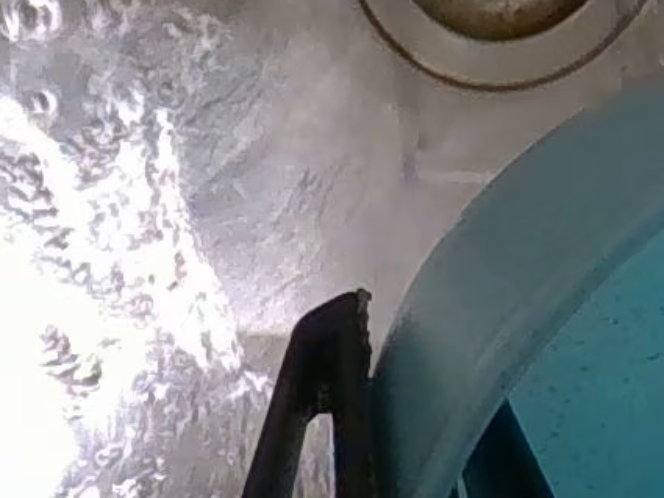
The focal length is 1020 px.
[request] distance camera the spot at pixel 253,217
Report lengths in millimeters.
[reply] 333
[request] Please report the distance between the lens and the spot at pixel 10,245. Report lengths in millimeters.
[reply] 316
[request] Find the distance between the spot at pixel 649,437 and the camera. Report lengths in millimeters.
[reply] 162
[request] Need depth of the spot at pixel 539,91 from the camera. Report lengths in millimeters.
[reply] 353
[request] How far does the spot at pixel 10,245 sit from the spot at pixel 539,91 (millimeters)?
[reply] 182
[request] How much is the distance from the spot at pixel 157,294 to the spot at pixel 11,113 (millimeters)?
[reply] 72
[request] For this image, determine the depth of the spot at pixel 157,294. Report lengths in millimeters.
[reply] 328
